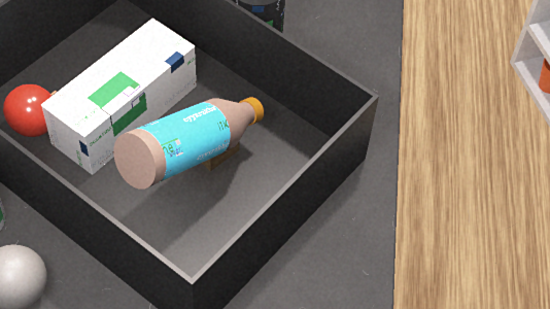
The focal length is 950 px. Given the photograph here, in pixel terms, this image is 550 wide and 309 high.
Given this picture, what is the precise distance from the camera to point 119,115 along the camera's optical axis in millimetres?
1064

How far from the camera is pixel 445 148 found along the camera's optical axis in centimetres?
211.4

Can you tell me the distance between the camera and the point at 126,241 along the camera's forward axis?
0.930 meters

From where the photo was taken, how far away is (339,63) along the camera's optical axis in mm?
1209

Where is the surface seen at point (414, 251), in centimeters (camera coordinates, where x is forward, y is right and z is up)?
(195.8, 29.0, -20.2)

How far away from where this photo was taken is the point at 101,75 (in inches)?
42.52

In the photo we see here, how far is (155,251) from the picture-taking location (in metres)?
0.904

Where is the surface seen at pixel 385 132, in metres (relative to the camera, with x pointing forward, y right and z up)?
(1.149, 0.135, 0.027)

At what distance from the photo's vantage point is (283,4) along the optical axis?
3.697ft

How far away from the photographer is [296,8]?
4.134 feet

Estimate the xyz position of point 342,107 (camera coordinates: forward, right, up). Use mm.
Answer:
(1079, 77, 54)

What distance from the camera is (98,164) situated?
1.085 m
